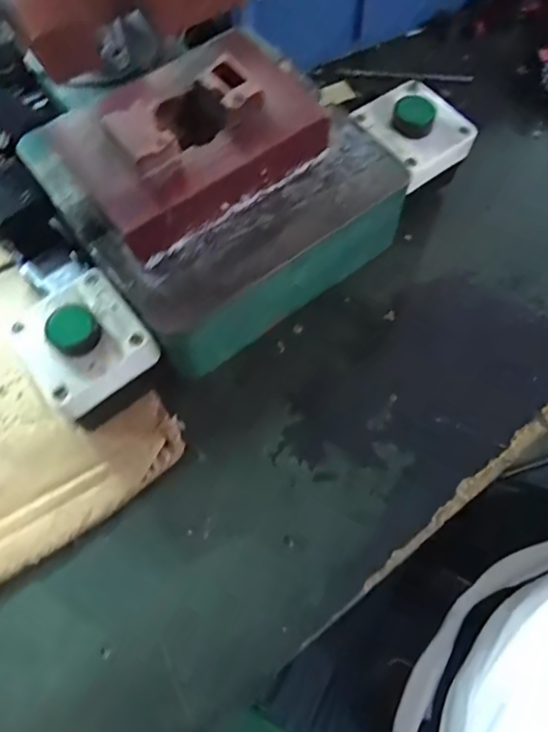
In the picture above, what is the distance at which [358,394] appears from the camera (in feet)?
1.191

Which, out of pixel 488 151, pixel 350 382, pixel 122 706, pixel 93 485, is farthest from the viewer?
pixel 488 151

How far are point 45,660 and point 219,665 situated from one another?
0.095 metres

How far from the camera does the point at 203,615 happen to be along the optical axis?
304 mm

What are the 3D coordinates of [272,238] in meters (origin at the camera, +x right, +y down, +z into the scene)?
(-0.001, -0.077, 0.328)

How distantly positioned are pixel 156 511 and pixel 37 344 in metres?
0.119

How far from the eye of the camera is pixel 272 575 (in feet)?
1.024

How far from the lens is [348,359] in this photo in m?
0.372

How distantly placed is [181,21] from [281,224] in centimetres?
12.9

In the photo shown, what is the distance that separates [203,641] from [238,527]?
0.064 meters

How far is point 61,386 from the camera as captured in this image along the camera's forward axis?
0.304 metres

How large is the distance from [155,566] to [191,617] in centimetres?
3.5

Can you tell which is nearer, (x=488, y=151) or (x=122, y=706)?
(x=122, y=706)

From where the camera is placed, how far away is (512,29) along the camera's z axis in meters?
0.474

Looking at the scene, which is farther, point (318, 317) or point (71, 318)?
point (318, 317)

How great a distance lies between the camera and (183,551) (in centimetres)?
31.8

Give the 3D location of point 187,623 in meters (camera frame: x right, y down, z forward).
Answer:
(-0.049, 0.145, 0.303)

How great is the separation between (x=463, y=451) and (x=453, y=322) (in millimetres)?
91

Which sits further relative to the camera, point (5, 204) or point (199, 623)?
point (5, 204)

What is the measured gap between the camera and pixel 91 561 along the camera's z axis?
0.312 metres

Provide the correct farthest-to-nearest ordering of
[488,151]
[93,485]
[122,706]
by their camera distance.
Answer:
1. [488,151]
2. [93,485]
3. [122,706]

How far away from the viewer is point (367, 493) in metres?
0.330

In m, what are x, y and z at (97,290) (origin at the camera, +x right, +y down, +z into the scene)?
(-0.106, -0.045, 0.325)
